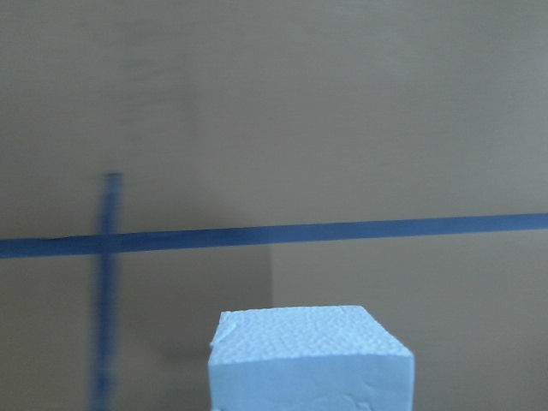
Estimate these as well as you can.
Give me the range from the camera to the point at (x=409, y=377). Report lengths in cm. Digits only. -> 12.9
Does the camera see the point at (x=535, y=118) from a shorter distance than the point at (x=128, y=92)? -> no
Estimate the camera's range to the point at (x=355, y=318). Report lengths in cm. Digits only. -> 15.0
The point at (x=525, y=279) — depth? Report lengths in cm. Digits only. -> 24.1
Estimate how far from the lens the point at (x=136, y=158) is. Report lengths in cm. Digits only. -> 21.0
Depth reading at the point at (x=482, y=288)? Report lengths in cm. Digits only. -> 23.6
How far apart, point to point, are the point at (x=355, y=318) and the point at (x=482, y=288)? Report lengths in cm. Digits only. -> 12.7
